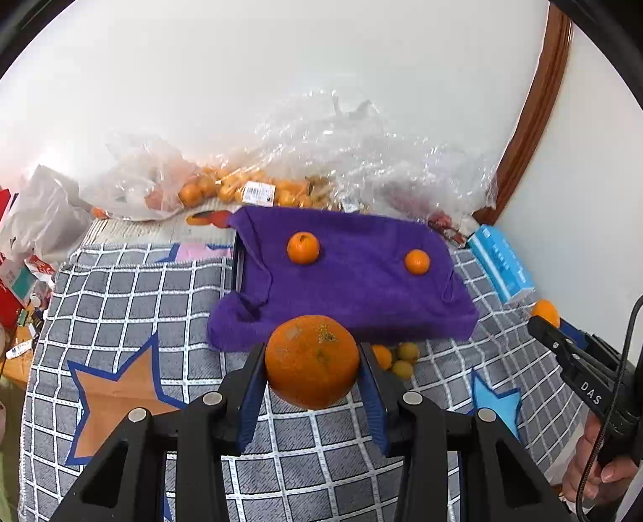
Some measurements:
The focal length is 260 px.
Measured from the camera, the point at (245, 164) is 40.3 cm away.
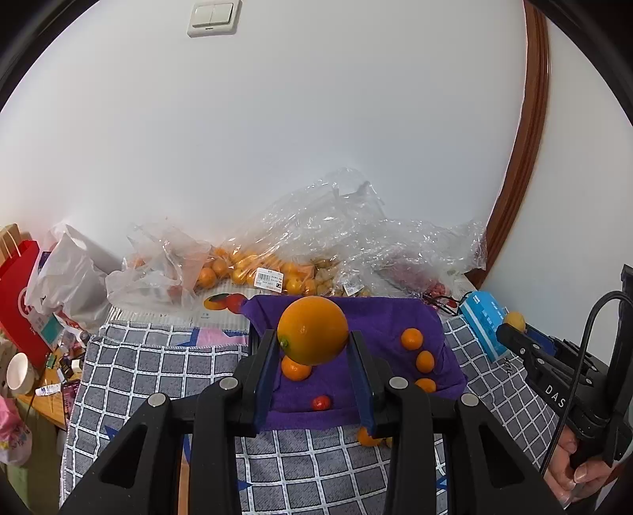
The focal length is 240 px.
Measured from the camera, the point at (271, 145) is 39.5 cm away.
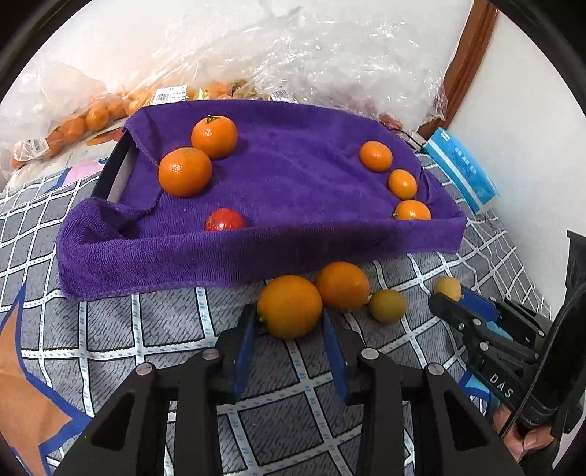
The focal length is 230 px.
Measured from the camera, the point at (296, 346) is 11.9 cm away.
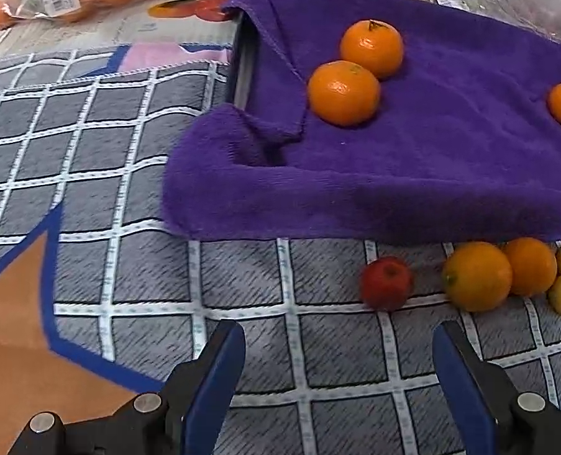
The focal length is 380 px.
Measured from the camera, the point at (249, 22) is 23.0 cm away.
